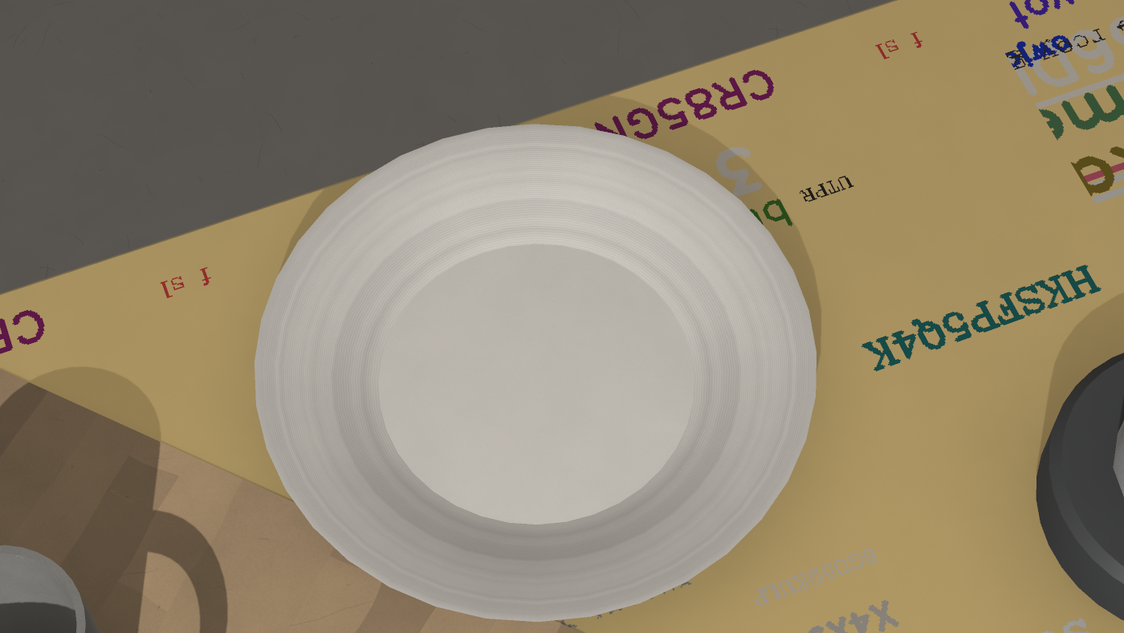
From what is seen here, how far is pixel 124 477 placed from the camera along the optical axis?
86.1cm

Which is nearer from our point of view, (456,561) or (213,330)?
(456,561)

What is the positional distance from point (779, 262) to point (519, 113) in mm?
1107

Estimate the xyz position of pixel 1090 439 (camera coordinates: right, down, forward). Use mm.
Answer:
(198, 46, 828)

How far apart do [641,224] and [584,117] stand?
0.214 feet

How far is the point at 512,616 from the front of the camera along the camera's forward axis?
80.8 cm

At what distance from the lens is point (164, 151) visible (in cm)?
195.3

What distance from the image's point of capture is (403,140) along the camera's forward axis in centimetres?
195.7

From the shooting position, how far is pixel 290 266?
882 mm

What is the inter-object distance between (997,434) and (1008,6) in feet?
0.693

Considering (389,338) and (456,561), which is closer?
(456,561)

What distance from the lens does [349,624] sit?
831 millimetres

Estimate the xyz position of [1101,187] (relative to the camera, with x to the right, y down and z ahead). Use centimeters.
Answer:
(22.6, -5.4, 92.4)

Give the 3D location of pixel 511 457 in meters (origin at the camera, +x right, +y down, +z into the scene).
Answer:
(-0.020, 0.055, 0.860)

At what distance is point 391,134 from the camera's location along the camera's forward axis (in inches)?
77.15

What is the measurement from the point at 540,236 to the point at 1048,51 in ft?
0.789

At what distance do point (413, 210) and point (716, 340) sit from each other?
0.136 metres

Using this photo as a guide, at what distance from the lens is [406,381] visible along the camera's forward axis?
87.7 cm

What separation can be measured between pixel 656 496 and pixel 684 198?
129mm

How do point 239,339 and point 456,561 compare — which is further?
point 239,339

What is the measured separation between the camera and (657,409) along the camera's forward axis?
2.855 feet
